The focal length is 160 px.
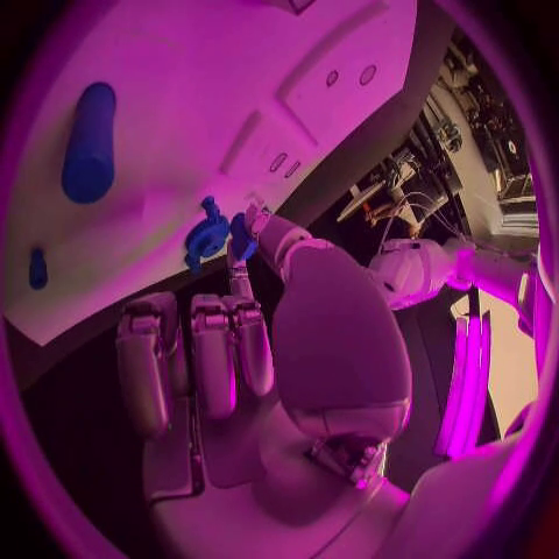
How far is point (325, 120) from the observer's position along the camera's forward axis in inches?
5.01

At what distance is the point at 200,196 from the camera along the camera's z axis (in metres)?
0.127

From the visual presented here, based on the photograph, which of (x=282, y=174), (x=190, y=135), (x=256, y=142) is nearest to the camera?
(x=190, y=135)

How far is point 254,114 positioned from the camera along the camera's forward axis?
8.9 cm

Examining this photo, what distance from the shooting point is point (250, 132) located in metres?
0.096

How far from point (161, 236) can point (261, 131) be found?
0.121 m

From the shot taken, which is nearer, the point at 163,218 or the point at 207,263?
the point at 163,218

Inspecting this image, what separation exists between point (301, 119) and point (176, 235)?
0.507 feet

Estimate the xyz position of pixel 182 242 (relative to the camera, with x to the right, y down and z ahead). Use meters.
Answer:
(-0.111, -0.035, 0.165)

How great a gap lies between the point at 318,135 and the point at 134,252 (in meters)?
0.217

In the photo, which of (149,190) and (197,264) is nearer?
(149,190)

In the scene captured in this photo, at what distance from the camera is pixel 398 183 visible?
3.352ft

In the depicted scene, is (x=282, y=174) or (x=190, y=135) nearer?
(x=190, y=135)

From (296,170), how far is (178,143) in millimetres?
161

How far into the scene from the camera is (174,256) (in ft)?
0.573

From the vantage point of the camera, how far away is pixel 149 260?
0.141 m

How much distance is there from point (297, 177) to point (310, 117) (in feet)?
0.353

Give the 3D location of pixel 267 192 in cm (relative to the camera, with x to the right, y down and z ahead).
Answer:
(-1.1, -9.7, 20.7)

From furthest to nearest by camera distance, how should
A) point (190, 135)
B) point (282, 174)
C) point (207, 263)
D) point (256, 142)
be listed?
1. point (207, 263)
2. point (282, 174)
3. point (256, 142)
4. point (190, 135)

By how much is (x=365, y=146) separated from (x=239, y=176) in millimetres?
298

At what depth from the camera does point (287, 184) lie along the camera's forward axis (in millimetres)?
223

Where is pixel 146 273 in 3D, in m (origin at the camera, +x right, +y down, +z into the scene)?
(-0.158, -0.006, 0.153)

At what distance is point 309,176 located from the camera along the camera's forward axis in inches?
9.69
